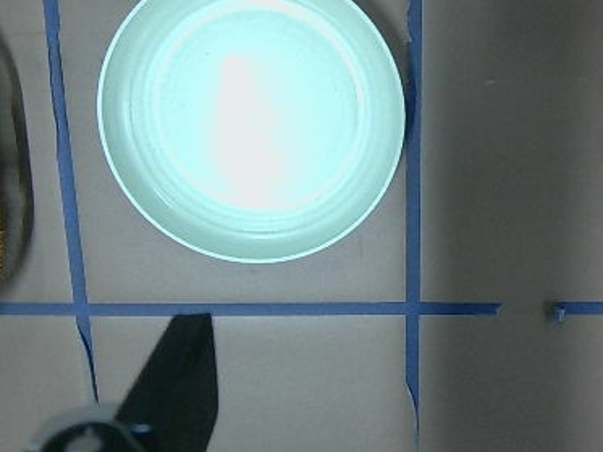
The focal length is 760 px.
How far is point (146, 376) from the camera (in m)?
0.118
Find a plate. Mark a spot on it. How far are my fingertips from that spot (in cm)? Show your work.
Where the fingertips would meet: pixel (441, 332), depth ≈ 15.9 cm
Plate: pixel (253, 115), depth ≈ 49.8 cm
Forward = object depth − fingertip depth = 49.8 − 15.9 = 33.9 cm
Right of the fingertips ≈ -10.0 cm
Down from the fingertips ≈ -6.1 cm
Total distance = √(forward² + right² + down²) = √(33.9² + (-10.0)² + (-6.1)²) = 35.9 cm
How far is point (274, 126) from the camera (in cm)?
50.0
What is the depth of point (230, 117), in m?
0.499
